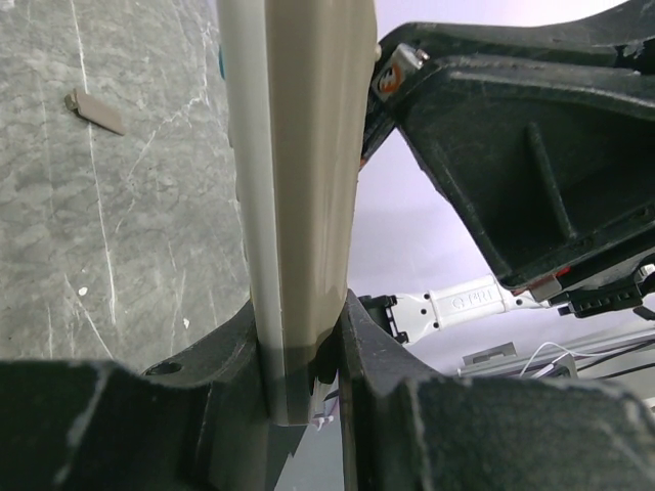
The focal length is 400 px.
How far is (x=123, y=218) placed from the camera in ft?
1.104

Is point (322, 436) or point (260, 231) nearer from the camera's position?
point (260, 231)

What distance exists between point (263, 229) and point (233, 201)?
0.494 metres

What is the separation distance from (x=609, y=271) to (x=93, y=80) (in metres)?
0.413

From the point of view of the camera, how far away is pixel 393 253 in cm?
79.3

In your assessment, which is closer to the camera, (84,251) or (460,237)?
(84,251)

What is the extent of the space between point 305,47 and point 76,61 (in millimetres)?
393

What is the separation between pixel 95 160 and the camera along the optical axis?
0.329 meters

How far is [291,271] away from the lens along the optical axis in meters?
0.074

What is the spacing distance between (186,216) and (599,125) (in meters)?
0.392

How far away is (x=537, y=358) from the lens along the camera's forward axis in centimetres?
72.9

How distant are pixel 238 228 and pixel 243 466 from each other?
47.0cm

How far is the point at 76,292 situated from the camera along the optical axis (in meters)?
0.270

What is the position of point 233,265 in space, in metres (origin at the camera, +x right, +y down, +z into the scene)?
(-0.112, 0.021, 0.485)

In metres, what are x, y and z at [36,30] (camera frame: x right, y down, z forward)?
(-0.231, -0.174, 0.316)

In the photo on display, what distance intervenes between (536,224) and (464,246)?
667 millimetres

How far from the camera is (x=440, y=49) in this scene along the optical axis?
0.270ft

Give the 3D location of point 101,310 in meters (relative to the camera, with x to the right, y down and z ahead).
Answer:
(-0.161, 0.045, 0.285)

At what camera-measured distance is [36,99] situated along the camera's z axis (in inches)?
11.54

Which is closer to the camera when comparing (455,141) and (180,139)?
(455,141)

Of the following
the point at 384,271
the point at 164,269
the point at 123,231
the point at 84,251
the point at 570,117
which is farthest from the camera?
the point at 384,271

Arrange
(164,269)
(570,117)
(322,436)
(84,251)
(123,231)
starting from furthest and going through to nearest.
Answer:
1. (322,436)
2. (164,269)
3. (123,231)
4. (84,251)
5. (570,117)

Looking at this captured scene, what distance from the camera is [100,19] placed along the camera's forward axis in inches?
15.76
